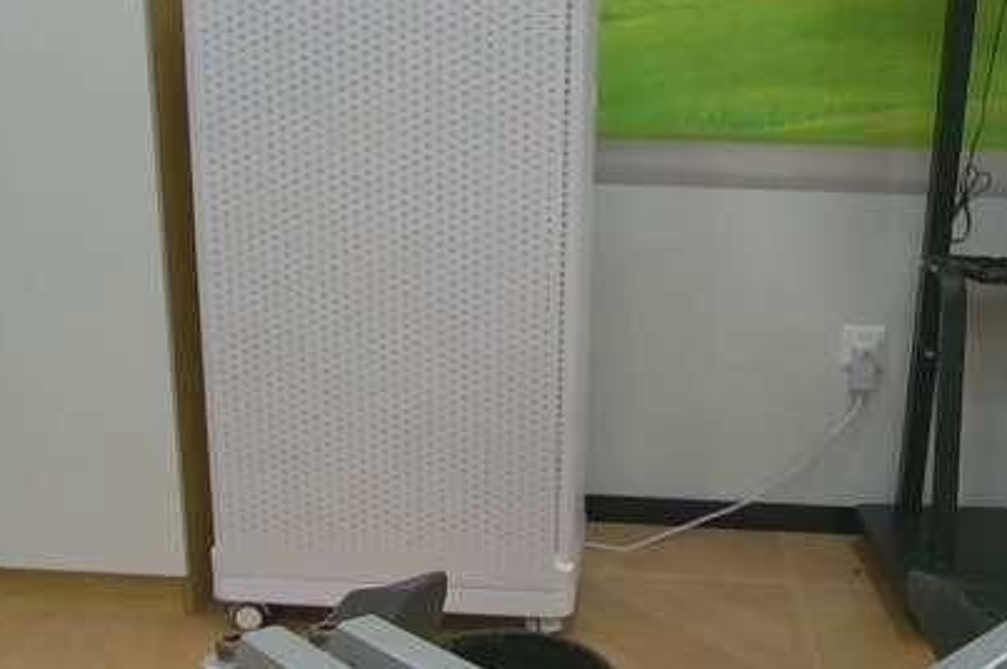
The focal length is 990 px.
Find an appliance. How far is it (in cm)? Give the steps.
Location: (388, 253)
Edges: (199, 261), (589, 265)
Apparent span = √((589 - 199)² + (265 - 261)²) = 390 px
Actual span ≈ 56.3 cm
Depth = focal length × actual span / apparent span = 990 × 56.3 / 390 = 142.9 cm
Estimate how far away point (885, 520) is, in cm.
186.2
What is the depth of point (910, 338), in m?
1.92
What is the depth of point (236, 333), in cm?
142.8
